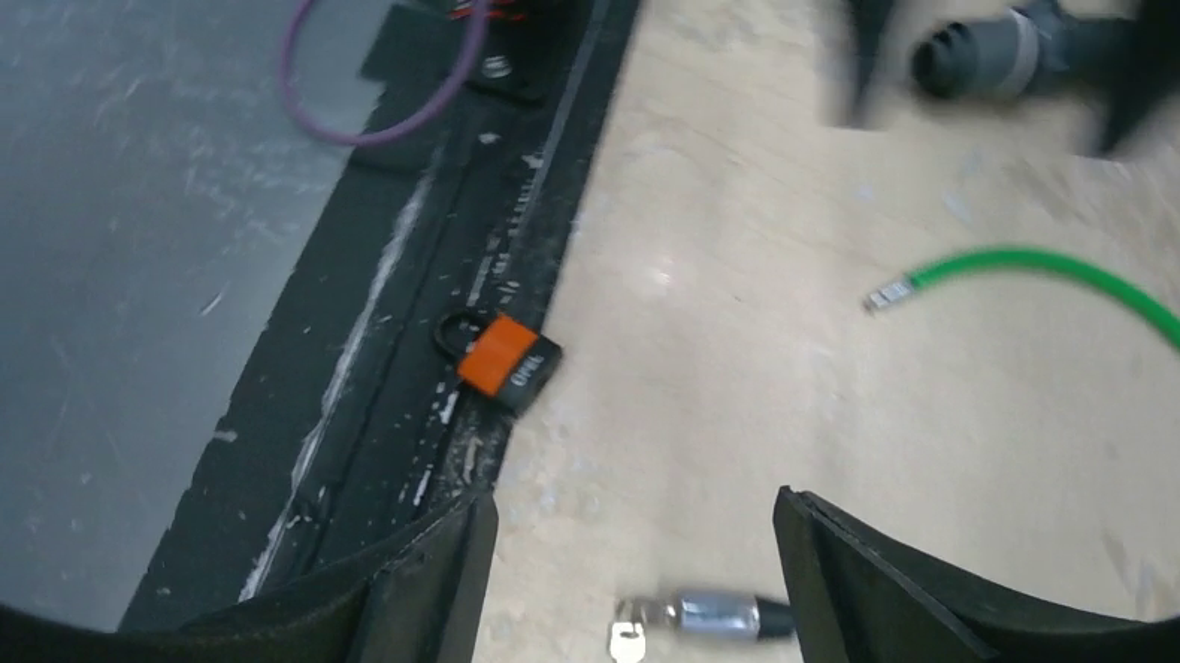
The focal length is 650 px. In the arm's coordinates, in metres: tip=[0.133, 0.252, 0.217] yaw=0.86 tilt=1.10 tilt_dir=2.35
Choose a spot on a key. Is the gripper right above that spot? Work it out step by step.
Key: at (626, 630)
Spot straight below the gripper: (580, 523)
Offset right in the picture ≈ 0.025 m
Offset up in the picture ≈ -0.055 m
Picture right, in the arm's axes = (cos(yaw), sin(yaw)) = (cos(0.86), sin(0.86)) = (0.652, 0.758)
Picture up, in the arm's axes = (-sin(yaw), cos(yaw)) = (-0.758, 0.652)
Move = offset right × picture right + offset up × picture up = 0.025 × (0.652, 0.758) + (-0.055) × (-0.758, 0.652) = (0.058, -0.017) m
New position = tip + move = (0.133, 0.252) + (0.058, -0.017) = (0.191, 0.235) m
Distance to move = √(0.058² + (-0.017)²) = 0.060 m
Lined up (within 0.02 m)? 0.060 ≥ 0.02, so no
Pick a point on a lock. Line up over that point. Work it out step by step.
Lock: at (508, 365)
Spot straight below the gripper: (580, 523)
Offset right in the picture ≈ -0.042 m
Offset up in the picture ≈ 0.083 m
Picture right, in the arm's axes = (cos(yaw), sin(yaw)) = (cos(0.86), sin(0.86)) = (0.652, 0.758)
Picture up, in the arm's axes = (-sin(yaw), cos(yaw)) = (-0.758, 0.652)
Move = offset right × picture right + offset up × picture up = -0.042 × (0.652, 0.758) + 0.083 × (-0.758, 0.652) = (-0.090, 0.022) m
New position = tip + move = (0.133, 0.252) + (-0.090, 0.022) = (0.043, 0.274) m
Distance to move = √((-0.090)² + 0.022²) = 0.093 m
Lined up before moving (within 0.02 m)? 0.093 ≥ 0.02, so no
